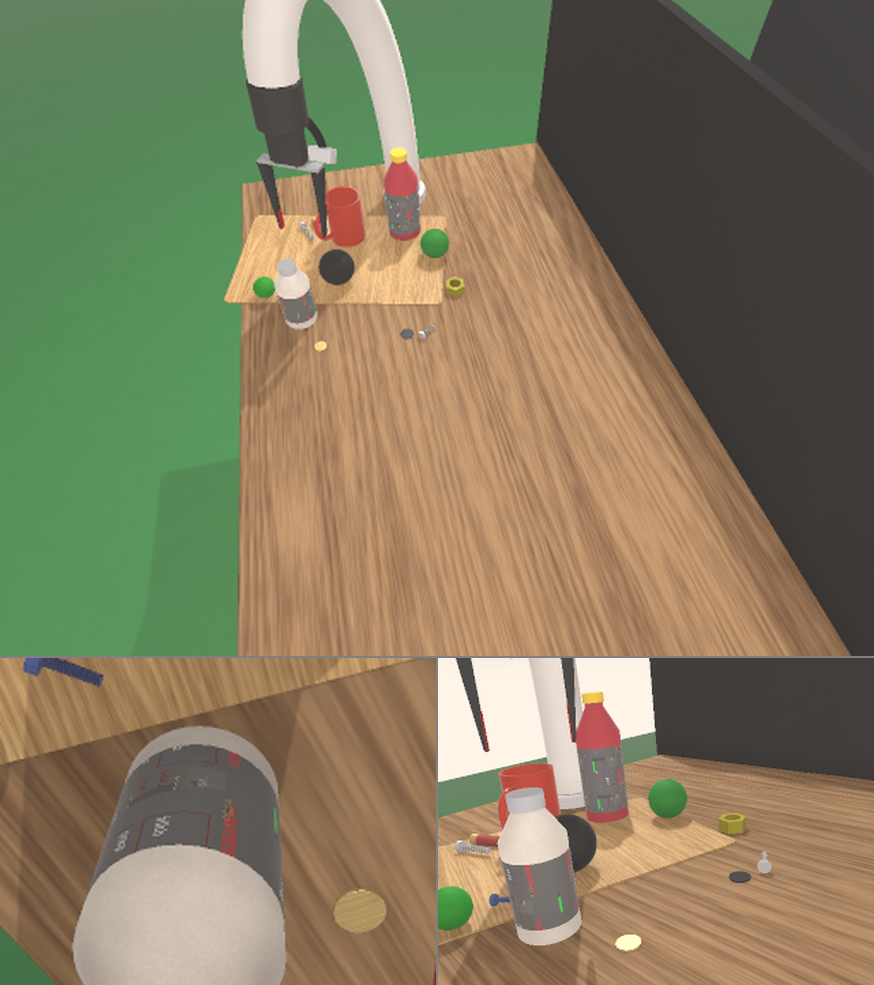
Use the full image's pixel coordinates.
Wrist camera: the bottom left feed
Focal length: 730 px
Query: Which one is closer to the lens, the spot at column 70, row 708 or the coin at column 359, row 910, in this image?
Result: the spot at column 70, row 708
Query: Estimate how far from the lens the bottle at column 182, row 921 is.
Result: 0.177 m
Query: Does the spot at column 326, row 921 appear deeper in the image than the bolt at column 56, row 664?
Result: yes
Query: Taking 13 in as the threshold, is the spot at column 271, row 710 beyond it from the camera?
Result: no
